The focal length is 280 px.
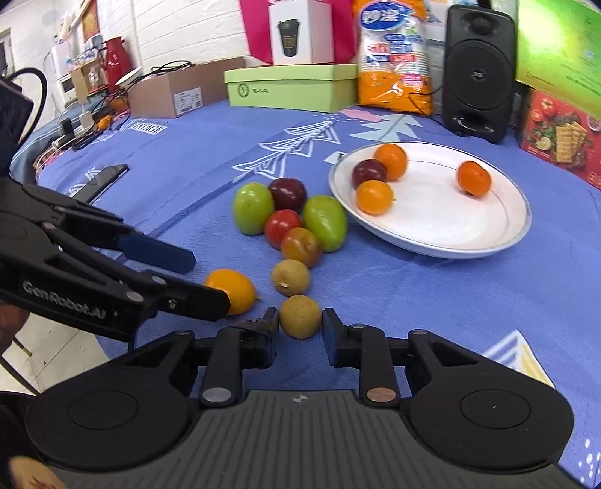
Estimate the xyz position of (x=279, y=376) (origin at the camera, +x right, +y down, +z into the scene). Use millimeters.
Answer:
(-12, 72, 141)

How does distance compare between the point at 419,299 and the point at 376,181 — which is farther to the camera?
the point at 376,181

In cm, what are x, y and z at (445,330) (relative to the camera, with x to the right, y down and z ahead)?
(8.9, 5.3, 15.1)

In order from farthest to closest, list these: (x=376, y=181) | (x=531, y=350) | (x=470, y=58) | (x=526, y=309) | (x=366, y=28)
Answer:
(x=366, y=28), (x=470, y=58), (x=376, y=181), (x=526, y=309), (x=531, y=350)

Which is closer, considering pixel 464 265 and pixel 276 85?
pixel 464 265

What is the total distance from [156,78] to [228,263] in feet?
1.994

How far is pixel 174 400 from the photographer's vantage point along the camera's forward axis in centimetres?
5.0

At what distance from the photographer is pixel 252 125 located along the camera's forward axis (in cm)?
44.8

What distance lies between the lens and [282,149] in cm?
36.2

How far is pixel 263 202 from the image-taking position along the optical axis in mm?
223

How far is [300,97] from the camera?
477mm

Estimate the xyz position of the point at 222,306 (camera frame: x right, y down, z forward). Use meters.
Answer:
(-0.042, 0.033, 0.142)

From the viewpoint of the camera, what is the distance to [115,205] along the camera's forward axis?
0.992 feet

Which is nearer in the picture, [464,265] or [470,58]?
[464,265]

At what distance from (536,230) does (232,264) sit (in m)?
0.294

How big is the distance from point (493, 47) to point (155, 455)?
50.3cm

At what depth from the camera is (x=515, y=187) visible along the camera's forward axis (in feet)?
0.731

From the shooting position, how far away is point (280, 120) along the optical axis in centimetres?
45.4

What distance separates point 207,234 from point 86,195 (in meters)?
0.272

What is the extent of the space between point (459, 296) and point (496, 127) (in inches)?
13.41

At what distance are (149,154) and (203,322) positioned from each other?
14.97 inches

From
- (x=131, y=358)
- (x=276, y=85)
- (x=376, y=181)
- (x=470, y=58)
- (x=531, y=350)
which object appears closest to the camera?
(x=131, y=358)

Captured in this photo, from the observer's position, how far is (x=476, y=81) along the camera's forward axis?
0.311 metres
